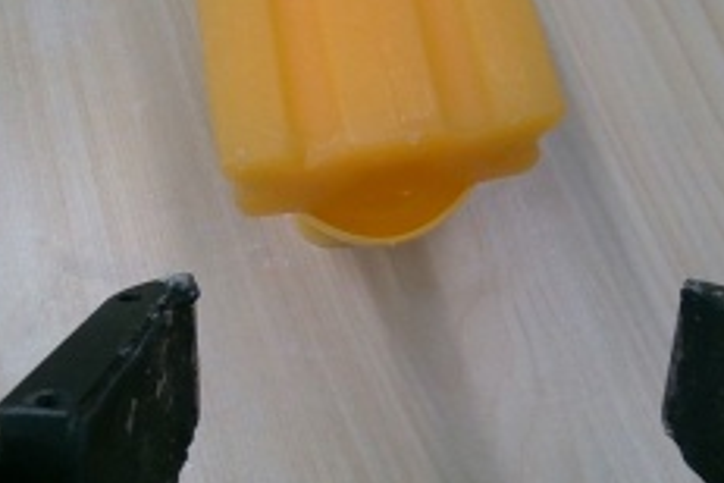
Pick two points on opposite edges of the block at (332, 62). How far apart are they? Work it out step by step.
True size ≈ 7.1 cm
Endpoints: (204, 76), (543, 40)
Apparent size = √((543 - 204)² + (76 - 40)²) = 341 px
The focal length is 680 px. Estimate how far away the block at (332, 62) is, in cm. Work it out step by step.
Distance from the camera = focal length × true size / apparent size = 680 × 7.1 / 341 = 14.2 cm
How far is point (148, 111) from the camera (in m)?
0.23
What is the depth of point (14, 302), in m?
0.21
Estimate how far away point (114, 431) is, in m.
0.07
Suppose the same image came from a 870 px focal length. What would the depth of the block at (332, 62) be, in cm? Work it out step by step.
Distance from the camera = focal length × true size / apparent size = 870 × 7.1 / 341 = 18.1 cm
